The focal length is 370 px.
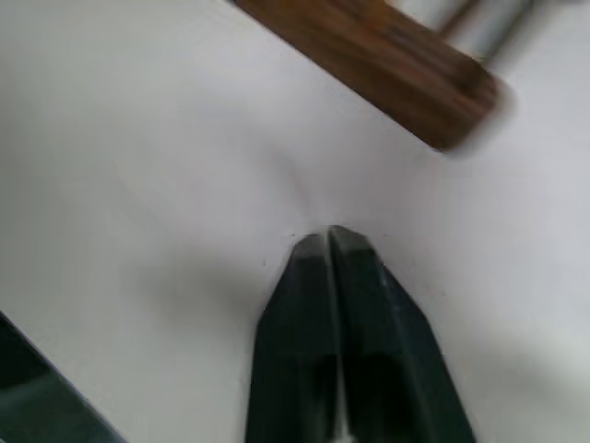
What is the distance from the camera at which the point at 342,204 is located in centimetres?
10.8

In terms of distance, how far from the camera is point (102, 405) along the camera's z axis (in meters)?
0.09

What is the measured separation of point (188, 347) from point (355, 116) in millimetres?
84

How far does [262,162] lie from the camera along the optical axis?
11.3 cm

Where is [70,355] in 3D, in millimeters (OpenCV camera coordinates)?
(-61, 37, 100)

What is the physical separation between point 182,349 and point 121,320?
0.02m

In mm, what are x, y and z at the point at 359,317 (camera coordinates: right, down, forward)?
(12, 17, 65)

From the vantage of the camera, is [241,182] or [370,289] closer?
[370,289]

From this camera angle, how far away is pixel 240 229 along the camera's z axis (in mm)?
107

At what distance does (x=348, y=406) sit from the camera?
0.219ft

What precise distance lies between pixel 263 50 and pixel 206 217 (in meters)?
0.06

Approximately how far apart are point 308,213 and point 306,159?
0.02 m

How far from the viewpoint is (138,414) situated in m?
0.09

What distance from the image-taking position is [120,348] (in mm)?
99

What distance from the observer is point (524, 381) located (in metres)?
0.09

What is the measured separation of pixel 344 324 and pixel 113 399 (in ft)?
0.23

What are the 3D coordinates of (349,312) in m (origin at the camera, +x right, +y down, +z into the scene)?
(0.011, 0.017, 0.066)

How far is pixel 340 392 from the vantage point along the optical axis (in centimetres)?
6.6

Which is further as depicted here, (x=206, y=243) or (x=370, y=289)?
(x=206, y=243)

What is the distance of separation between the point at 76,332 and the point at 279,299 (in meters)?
0.07

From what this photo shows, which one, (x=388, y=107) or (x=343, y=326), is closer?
(x=343, y=326)
